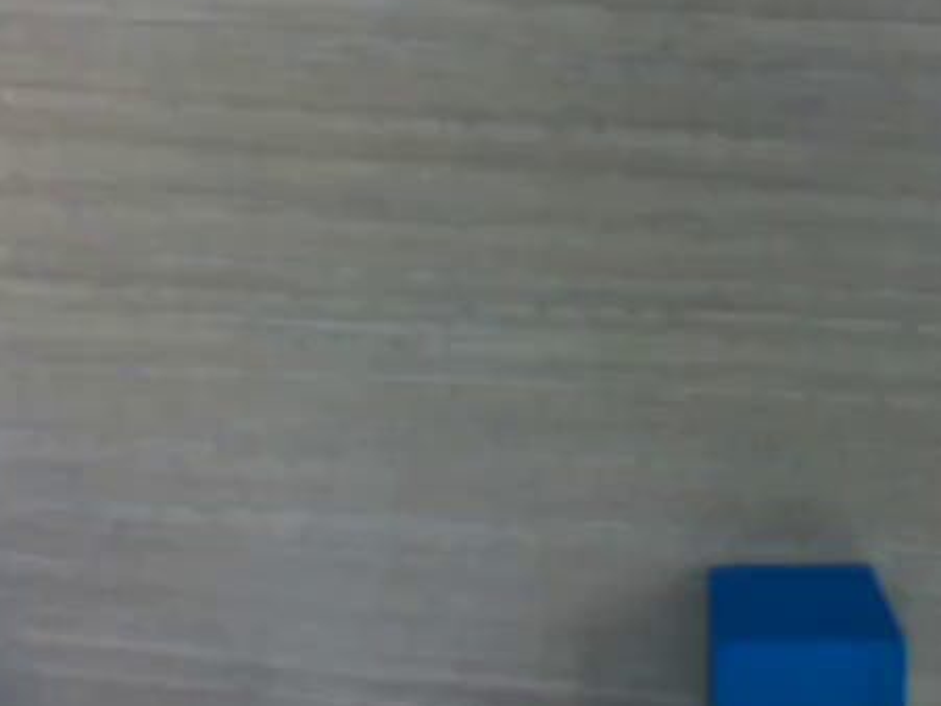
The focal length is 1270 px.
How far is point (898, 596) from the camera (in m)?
0.20
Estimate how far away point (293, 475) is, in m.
0.19
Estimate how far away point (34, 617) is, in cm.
19.8
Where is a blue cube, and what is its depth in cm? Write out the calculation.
Position in the image: (804, 636)
Edge pixels: (710, 683), (904, 683)
Apparent span = 904 - 710 = 194 px
Physical span ≈ 2.5 cm
Distance from the camera = focal length × physical span / apparent span = 1270 × 2.5 / 194 = 16.4 cm
